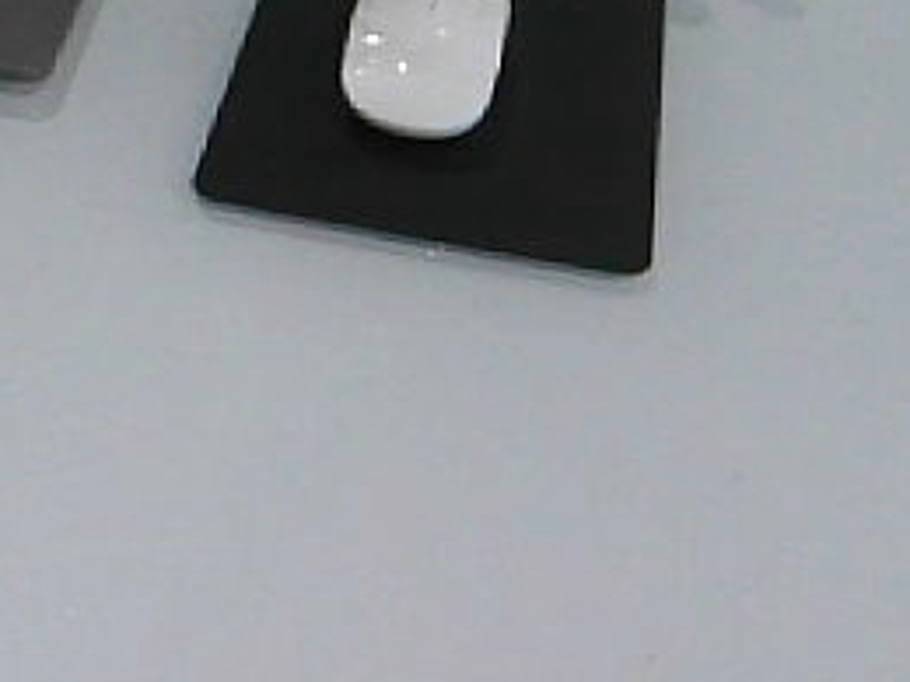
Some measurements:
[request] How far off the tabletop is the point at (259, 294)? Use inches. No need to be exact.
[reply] Approximately 0 in
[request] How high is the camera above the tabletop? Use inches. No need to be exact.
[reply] Approximately 15 in
